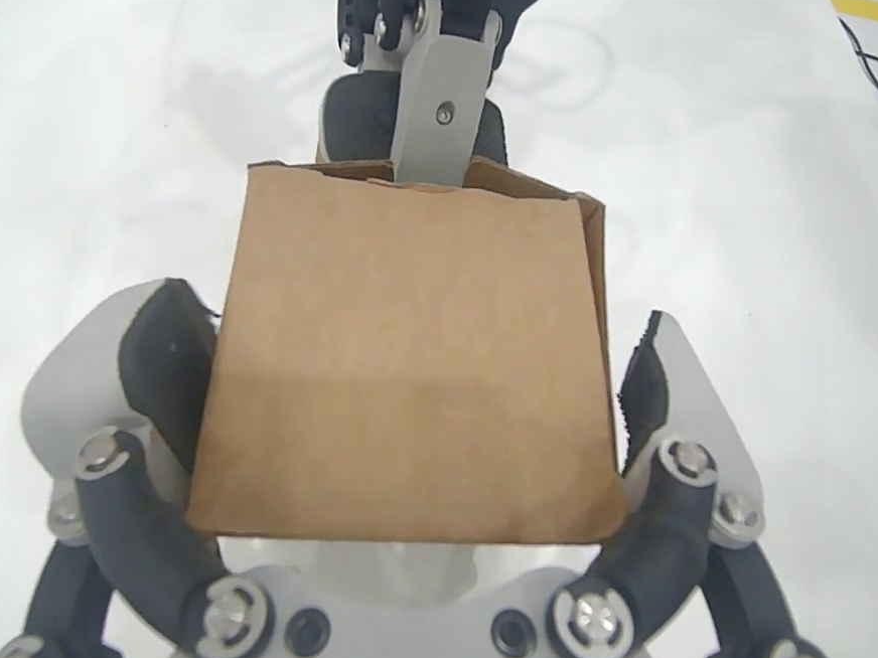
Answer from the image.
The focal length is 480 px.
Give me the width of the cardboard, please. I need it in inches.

Around 3 inches.

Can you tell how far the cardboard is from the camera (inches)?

Around 4 inches.

